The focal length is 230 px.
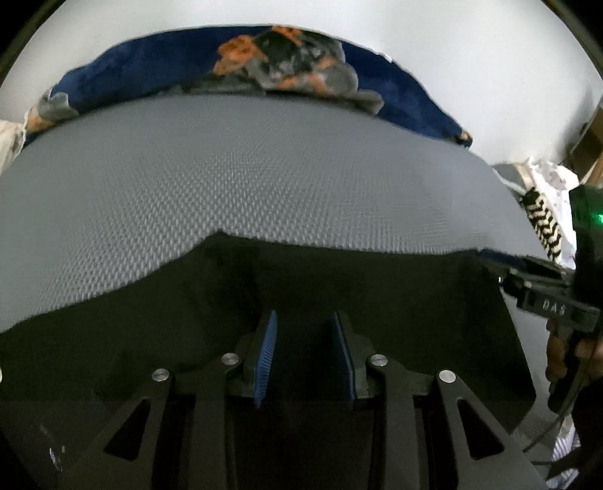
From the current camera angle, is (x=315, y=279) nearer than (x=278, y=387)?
No

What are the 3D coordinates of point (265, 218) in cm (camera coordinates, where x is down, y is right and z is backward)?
(-2.7, -2.7, -17.1)

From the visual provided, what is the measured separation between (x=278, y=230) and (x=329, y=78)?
0.924 feet

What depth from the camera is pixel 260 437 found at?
0.285 ft

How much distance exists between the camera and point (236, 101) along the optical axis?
26.9cm

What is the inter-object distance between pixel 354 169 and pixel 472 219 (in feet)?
0.64

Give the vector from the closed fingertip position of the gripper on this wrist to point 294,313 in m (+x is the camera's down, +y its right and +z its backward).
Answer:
(0.000, -0.005, -0.002)

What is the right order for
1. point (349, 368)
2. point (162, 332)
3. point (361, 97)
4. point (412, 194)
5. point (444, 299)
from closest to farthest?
point (349, 368)
point (162, 332)
point (444, 299)
point (412, 194)
point (361, 97)

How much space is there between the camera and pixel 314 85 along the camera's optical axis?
0.29m

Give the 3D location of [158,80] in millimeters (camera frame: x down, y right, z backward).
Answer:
(-251, -208, -215)

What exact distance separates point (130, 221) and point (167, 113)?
0.18 m

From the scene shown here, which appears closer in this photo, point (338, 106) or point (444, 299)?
point (444, 299)

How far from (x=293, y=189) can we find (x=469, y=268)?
0.594 ft

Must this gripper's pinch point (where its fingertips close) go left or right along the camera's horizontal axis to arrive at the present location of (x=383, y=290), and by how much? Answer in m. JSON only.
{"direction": "right", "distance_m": 0.058}

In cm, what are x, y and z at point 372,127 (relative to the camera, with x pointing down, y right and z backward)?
(-20.4, 11.2, -32.4)

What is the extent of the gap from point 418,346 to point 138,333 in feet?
0.59

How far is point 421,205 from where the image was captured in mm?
237

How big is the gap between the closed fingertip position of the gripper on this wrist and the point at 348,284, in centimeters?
4.0

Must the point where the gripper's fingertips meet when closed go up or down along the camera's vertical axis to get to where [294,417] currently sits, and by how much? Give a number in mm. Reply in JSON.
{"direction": "down", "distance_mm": 47}

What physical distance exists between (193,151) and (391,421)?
245 millimetres

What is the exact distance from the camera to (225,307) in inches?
4.89

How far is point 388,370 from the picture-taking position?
70 millimetres

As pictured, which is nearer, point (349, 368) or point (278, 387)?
point (349, 368)

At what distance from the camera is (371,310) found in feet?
0.49

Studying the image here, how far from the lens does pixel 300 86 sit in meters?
0.29

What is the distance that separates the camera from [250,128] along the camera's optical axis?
0.769ft

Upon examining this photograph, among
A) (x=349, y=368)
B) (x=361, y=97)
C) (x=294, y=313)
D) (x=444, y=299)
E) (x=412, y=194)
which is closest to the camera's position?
(x=349, y=368)
